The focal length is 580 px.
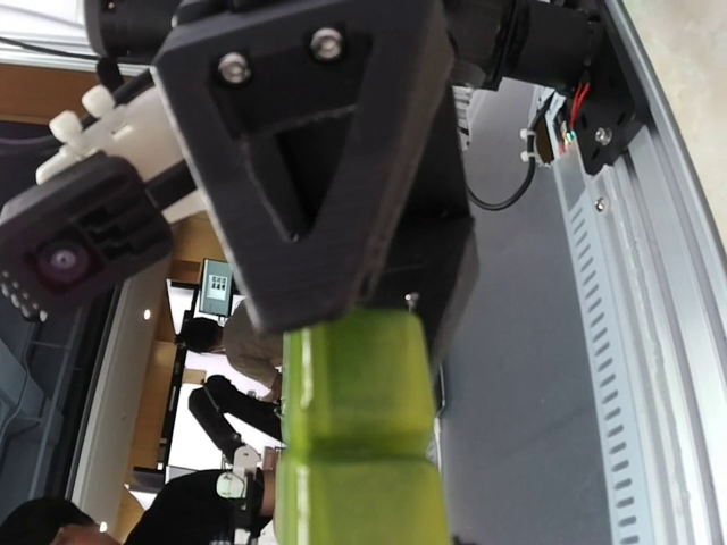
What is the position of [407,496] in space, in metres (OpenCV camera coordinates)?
(0.008, 0.037, 0.091)

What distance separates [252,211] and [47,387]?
5.309 meters

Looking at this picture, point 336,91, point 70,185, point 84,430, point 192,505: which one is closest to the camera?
point 336,91

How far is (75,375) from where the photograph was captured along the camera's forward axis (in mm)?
4876

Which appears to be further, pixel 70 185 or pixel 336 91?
pixel 70 185

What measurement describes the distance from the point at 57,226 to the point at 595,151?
1.149 ft

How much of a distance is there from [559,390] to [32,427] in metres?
5.027

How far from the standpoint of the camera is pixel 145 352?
5564 mm

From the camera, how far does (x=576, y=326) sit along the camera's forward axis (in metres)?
0.394

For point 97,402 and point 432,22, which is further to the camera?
point 97,402

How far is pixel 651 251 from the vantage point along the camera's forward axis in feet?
1.050

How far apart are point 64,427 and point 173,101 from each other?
5.373m

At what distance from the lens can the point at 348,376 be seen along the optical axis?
0.100 metres

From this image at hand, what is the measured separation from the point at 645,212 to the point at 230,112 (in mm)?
297

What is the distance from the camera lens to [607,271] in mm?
365

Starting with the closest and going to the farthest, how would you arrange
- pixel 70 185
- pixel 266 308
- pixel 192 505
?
pixel 266 308
pixel 70 185
pixel 192 505

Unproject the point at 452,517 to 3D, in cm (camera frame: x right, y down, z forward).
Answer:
(9.9, 25.4, 57.3)

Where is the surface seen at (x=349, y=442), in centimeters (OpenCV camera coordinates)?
(-0.1, 2.9, 9.6)

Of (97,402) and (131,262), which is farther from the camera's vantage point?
(97,402)

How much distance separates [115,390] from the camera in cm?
510.4

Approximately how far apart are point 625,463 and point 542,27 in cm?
29.3

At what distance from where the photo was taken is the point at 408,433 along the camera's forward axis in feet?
0.321

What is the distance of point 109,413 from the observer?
5013 millimetres
